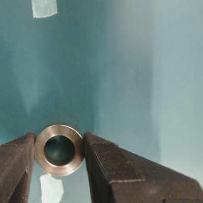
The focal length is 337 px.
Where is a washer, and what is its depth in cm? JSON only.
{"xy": [60, 149], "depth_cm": 17.4}
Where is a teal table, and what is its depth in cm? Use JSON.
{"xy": [179, 78], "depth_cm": 16.5}
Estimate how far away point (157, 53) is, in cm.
16.3
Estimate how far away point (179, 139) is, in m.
0.169
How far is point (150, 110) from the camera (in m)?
0.167
